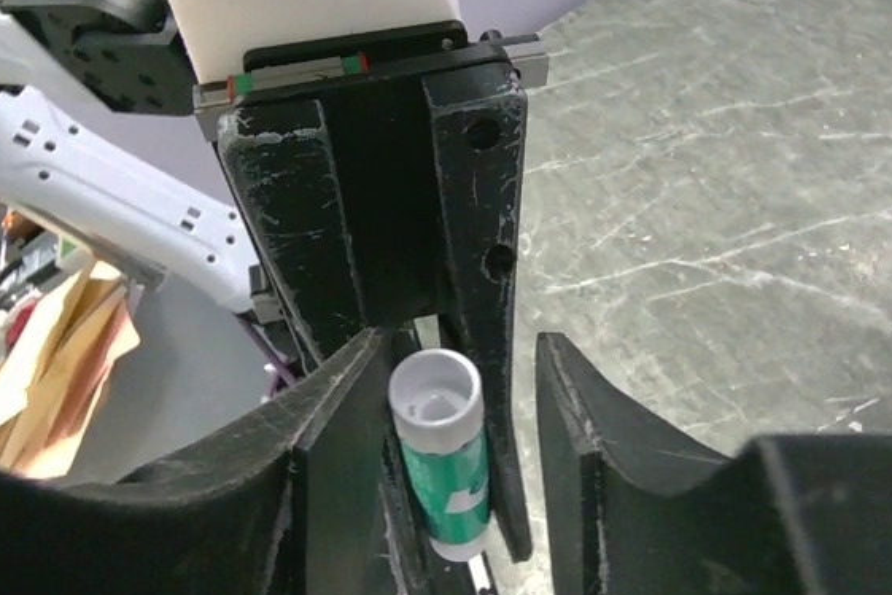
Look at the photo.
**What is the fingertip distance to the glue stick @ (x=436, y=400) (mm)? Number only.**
13

